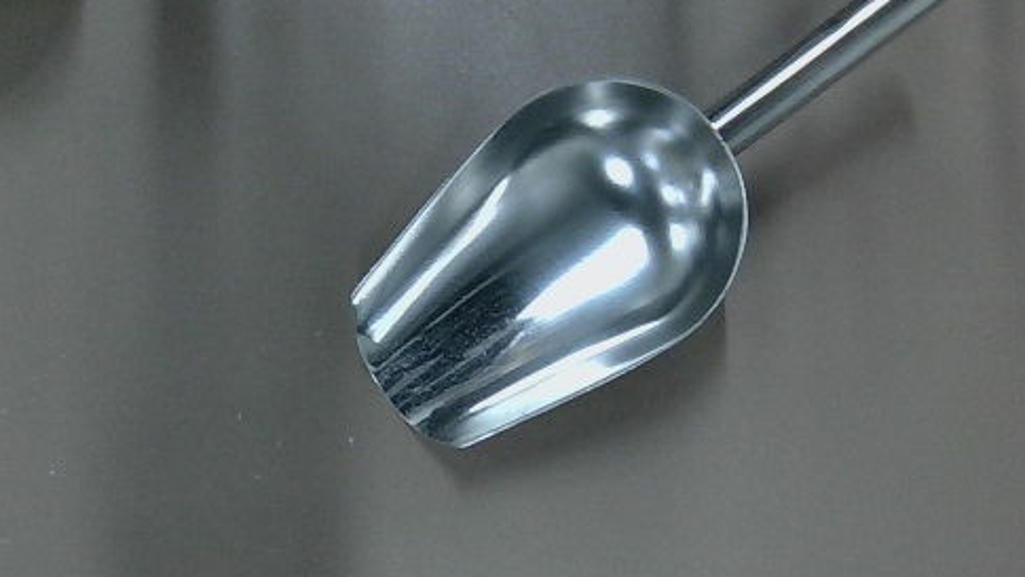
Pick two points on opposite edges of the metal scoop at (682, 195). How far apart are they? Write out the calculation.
Actual span ≈ 7.6 cm
Edge pixels: (614, 81), (732, 279)
Span in the image = √((732 - 614)² + (279 - 81)²) = 230 px
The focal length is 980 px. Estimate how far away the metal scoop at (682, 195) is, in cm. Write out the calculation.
Depth = focal length × actual span / span in the image = 980 × 7.6 / 230 = 32.4 cm
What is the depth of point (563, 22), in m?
0.369
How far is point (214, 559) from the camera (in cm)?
36.4
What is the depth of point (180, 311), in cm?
36.8
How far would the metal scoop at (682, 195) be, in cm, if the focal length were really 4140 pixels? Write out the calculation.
Depth = focal length × actual span / span in the image = 4140 × 7.6 / 230 = 136.8 cm
